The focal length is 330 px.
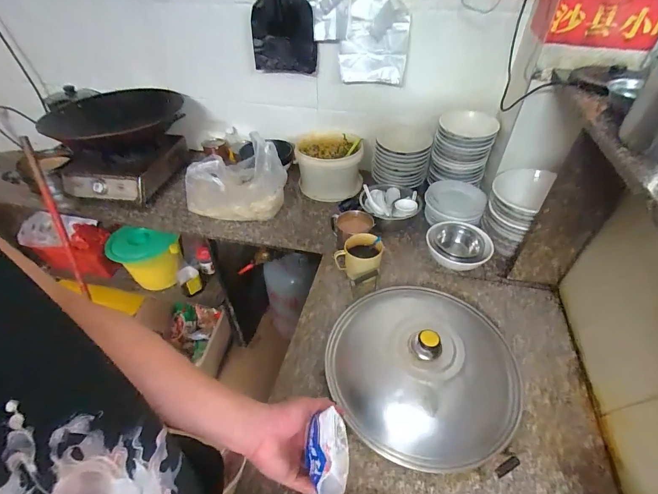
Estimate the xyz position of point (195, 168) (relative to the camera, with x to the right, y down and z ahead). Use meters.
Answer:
(-0.367, -0.217, 0.919)

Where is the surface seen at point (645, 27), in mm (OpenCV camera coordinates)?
(656, -454, 685)

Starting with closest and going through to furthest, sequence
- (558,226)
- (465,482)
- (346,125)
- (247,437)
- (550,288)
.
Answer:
(247,437) → (465,482) → (558,226) → (550,288) → (346,125)

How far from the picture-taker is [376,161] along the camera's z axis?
1128 millimetres

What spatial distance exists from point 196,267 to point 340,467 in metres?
1.189

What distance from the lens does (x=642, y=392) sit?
1.835 ft

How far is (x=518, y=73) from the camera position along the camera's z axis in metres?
0.969

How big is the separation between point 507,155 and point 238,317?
132.3 cm

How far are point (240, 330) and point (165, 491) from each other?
131.2cm

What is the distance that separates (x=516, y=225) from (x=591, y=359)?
338 millimetres

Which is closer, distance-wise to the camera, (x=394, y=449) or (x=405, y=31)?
(x=394, y=449)

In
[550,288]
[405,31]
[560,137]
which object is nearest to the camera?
[550,288]

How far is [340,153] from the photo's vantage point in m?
1.215

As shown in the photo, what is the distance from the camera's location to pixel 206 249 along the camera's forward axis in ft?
4.662

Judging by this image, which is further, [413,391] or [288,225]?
[288,225]

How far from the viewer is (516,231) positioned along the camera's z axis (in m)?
0.847

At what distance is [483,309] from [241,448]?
25.21 inches

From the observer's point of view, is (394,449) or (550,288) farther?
(550,288)

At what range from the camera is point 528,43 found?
906mm

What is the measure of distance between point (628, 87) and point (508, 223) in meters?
0.357

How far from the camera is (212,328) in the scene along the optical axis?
1635mm

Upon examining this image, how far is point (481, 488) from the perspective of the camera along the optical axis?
54.8 centimetres

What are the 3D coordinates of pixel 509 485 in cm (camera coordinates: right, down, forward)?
(30.5, 40.3, 55.1)
